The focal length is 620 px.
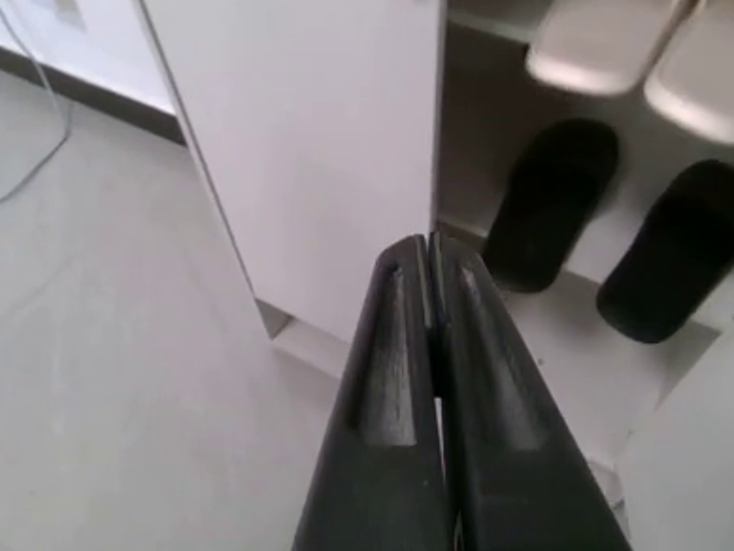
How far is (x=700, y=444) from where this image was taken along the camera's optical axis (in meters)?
0.52

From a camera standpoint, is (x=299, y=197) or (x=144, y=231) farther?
(x=144, y=231)

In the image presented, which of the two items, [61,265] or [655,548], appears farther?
[61,265]

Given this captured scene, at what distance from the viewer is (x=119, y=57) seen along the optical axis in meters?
1.16

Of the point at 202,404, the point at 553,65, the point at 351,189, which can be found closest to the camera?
the point at 553,65

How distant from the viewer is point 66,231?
3.849ft

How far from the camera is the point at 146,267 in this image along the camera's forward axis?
111.3cm

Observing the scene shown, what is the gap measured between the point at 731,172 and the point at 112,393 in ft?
2.98

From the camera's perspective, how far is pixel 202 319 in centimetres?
104.7

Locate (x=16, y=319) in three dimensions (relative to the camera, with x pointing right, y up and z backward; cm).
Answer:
(-60.3, -7.7, -107.6)

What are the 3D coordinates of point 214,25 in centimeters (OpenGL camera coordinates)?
(-12.0, 19.6, -49.2)

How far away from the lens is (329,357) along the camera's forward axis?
37.84 inches

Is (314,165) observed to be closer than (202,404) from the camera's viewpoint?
Yes

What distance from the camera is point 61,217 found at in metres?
1.19

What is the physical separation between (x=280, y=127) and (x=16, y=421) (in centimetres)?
72.9

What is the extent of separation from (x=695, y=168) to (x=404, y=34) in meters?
0.41

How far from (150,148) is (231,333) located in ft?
1.57

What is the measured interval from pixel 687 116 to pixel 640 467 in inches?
16.50

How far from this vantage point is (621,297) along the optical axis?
1.877ft

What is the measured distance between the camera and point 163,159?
4.112 feet

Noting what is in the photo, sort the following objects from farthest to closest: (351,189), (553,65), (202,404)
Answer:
(202,404) > (351,189) > (553,65)

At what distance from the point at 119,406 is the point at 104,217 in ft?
1.29

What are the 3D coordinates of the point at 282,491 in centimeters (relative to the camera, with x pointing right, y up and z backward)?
(-12.2, -31.1, -88.8)
